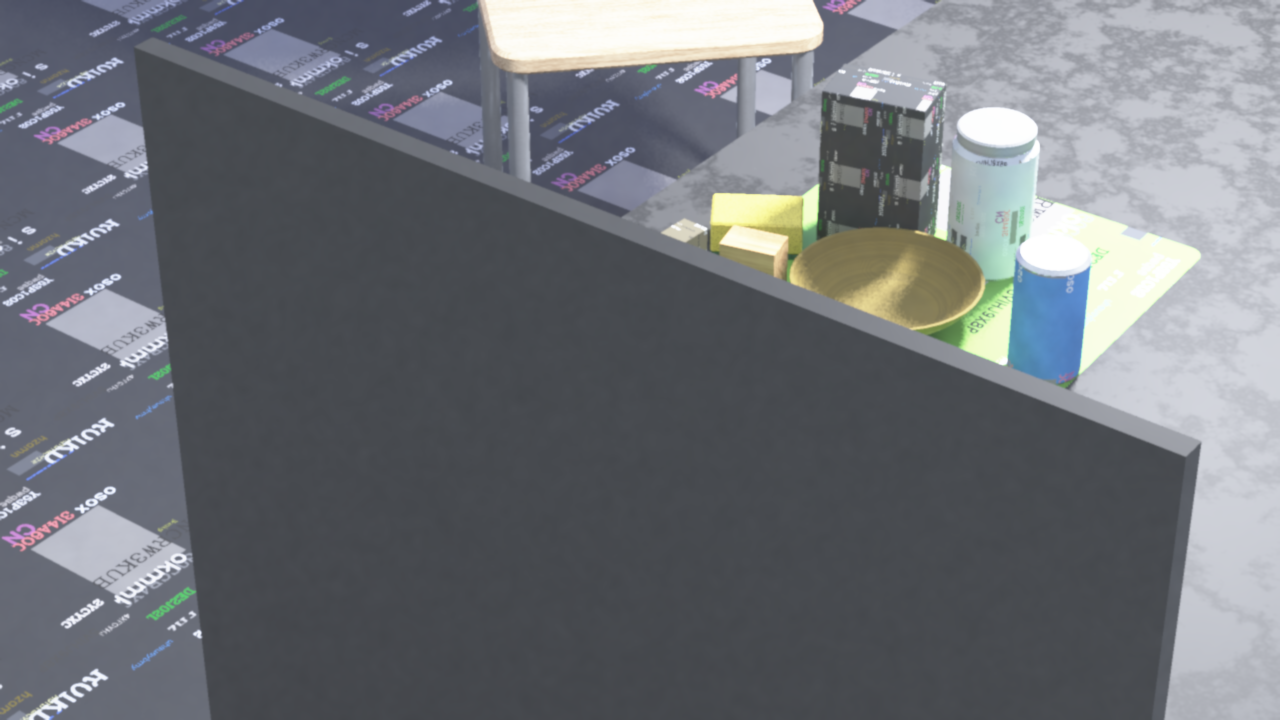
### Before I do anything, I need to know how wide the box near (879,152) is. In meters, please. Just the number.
0.11

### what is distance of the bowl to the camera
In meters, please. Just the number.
2.64

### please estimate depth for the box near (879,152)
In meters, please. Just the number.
2.62

